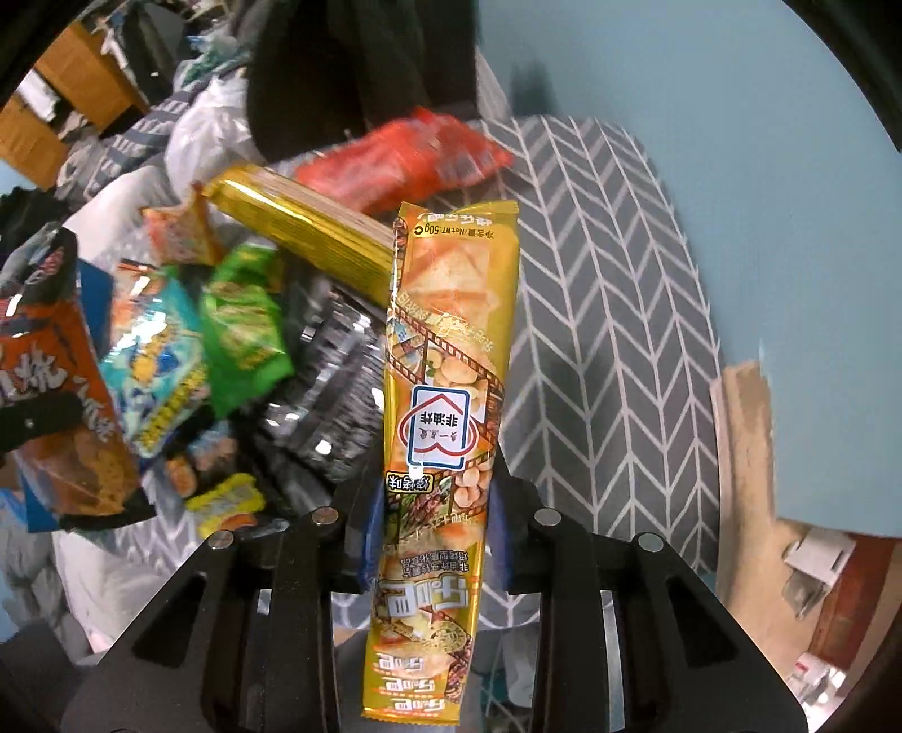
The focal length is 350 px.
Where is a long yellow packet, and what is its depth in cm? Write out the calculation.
Pixel: (455, 263)
Edge pixels: (386, 456), (492, 464)
Apparent span = √((492 - 386)² + (464 - 456)²) = 106 px
True span ≈ 3.1 cm
Depth = focal length × true span / apparent span = 350 × 3.1 / 106 = 10.2 cm
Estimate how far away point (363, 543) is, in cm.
7.1
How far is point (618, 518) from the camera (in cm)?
22.4
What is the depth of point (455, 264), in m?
0.106
